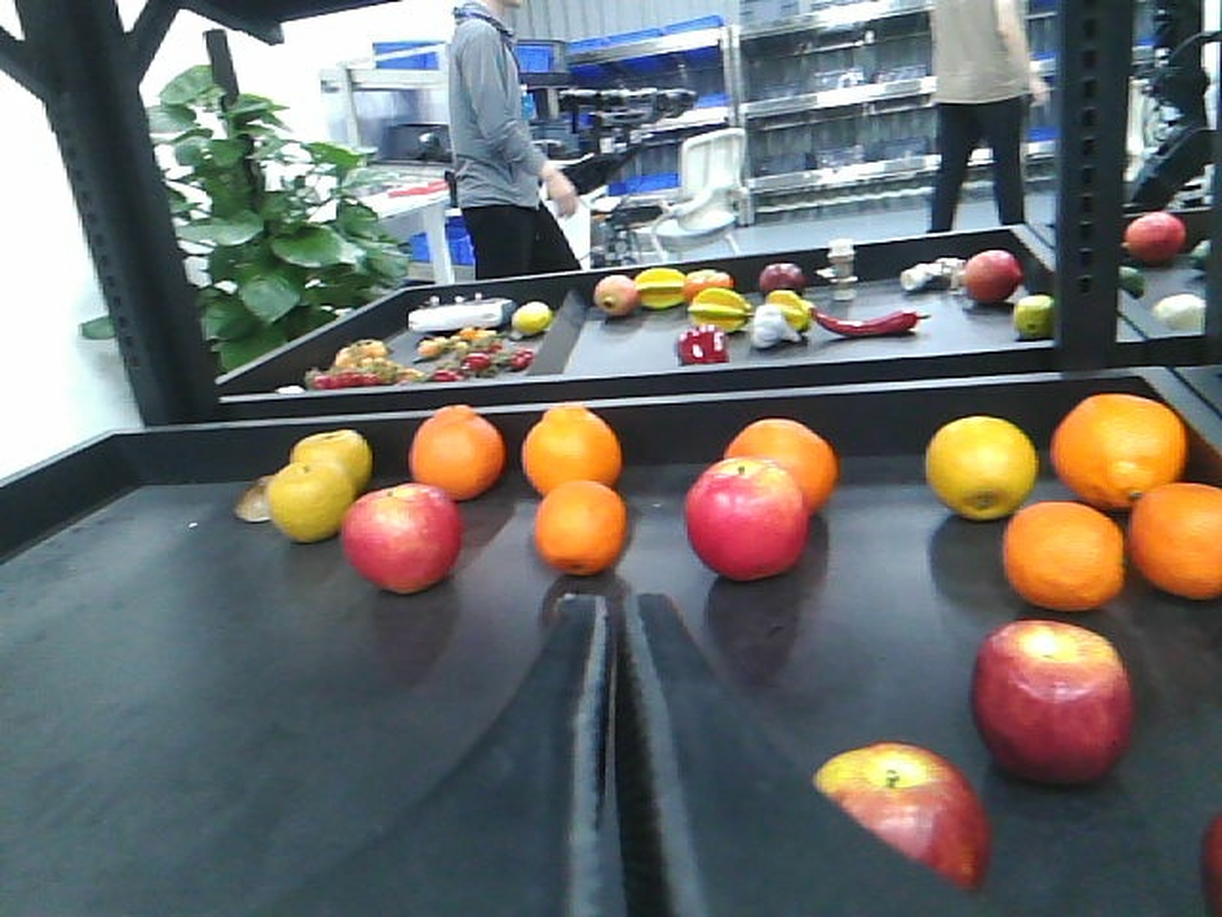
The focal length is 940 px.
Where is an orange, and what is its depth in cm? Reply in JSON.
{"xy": [1121, 444], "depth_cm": 72.4}
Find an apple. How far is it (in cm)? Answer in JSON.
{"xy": [1051, 679], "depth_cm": 46.4}
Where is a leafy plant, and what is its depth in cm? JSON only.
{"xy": [281, 243], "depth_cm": 245.6}
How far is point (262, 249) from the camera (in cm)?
248.6
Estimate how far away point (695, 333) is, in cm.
124.6
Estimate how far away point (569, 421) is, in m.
0.905
